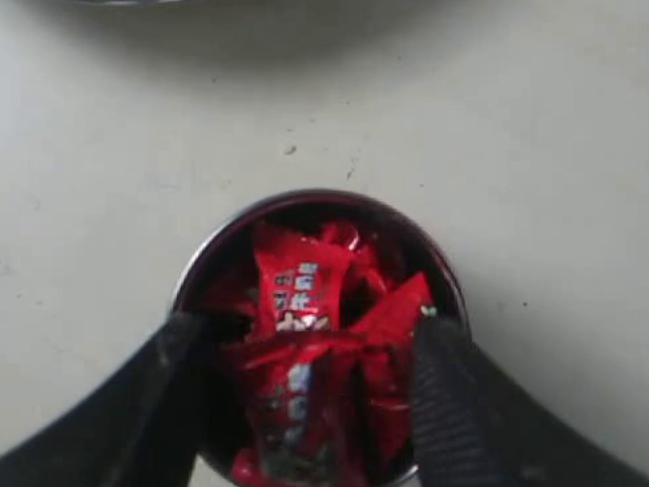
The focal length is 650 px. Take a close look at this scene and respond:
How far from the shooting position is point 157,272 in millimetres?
220

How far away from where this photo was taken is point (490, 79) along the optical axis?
225 millimetres

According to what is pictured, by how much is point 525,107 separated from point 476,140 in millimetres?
21

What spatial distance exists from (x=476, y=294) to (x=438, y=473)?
12.4cm

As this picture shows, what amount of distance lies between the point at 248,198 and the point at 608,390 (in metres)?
0.134

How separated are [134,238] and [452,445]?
151 millimetres

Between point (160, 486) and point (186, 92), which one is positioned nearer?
point (160, 486)

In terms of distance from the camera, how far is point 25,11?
22.1cm

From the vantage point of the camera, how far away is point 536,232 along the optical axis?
8.80 inches

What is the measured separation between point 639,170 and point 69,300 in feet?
0.643

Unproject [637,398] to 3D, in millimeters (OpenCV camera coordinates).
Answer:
(102, 50, 223)

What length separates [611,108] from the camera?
225 millimetres

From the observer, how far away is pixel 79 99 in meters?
0.221

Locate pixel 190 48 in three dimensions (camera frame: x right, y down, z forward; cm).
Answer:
(-4.6, -6.8, 22.3)

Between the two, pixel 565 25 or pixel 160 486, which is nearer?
pixel 160 486

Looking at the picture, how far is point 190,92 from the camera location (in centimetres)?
22.2

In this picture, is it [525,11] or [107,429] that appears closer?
[107,429]

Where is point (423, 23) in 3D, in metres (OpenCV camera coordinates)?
(0.035, -0.077, 0.225)

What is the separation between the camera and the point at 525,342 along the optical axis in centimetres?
22.2

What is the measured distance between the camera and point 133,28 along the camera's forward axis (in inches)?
8.75

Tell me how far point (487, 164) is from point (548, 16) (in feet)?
0.188
